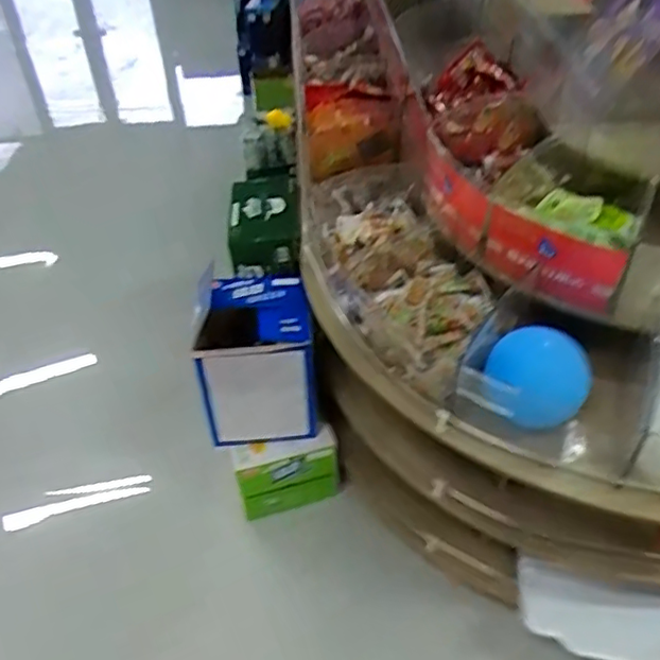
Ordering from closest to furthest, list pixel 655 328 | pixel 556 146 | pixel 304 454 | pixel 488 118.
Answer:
pixel 655 328 → pixel 556 146 → pixel 488 118 → pixel 304 454

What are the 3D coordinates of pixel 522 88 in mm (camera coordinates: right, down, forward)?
(429, -538, 1437)

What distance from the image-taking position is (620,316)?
1.097m

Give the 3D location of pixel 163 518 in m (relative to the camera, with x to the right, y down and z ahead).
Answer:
(-0.430, 0.488, 1.672)

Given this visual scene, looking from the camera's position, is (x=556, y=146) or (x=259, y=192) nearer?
(x=556, y=146)

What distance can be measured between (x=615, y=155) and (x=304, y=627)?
129.3 cm

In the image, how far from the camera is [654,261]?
1.073 meters

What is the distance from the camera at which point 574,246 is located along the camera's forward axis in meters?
1.100

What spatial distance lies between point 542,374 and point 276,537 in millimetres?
897

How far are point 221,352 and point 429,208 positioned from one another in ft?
1.758

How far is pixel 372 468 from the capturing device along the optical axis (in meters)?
1.581

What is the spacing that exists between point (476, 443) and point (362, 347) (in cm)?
42.7

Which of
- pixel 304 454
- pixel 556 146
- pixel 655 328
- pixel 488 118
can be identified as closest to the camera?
pixel 655 328

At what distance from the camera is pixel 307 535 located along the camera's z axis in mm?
1642

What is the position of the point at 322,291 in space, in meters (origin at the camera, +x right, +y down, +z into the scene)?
(-0.018, -0.088, 1.469)

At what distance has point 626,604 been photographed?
128.8 cm

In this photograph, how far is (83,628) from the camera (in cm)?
169.5

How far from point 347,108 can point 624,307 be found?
0.895 m

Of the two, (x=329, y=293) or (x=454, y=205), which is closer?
(x=454, y=205)

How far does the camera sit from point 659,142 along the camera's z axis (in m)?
1.201

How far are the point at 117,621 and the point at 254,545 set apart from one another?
0.411 m

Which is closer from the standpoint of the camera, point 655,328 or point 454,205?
point 655,328

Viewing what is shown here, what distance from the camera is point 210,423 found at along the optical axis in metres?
1.495
